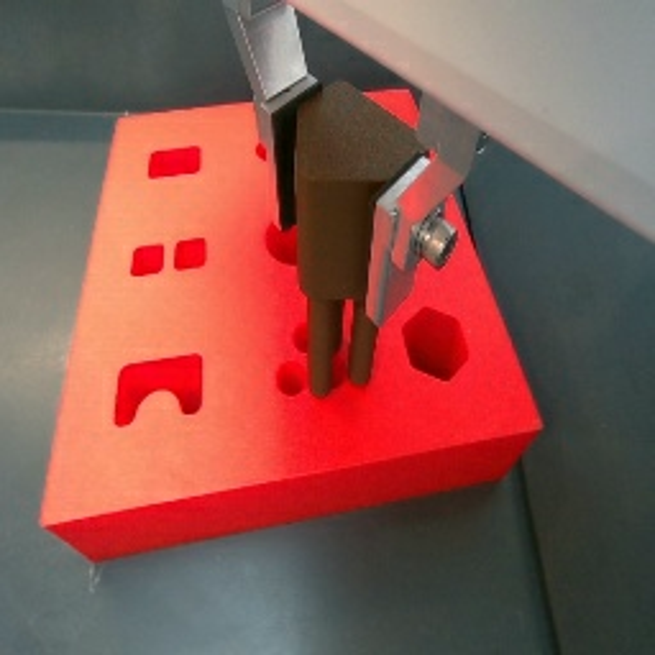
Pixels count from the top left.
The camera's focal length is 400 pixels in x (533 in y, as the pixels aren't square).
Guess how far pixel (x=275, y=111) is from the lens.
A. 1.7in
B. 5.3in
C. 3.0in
B
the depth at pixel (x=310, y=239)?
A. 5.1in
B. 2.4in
A
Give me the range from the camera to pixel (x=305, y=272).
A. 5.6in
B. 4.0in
A
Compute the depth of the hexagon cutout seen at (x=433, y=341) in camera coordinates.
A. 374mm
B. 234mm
B
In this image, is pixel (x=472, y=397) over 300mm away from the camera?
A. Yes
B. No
B
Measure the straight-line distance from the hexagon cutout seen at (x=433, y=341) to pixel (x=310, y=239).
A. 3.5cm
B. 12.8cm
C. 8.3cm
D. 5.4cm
B
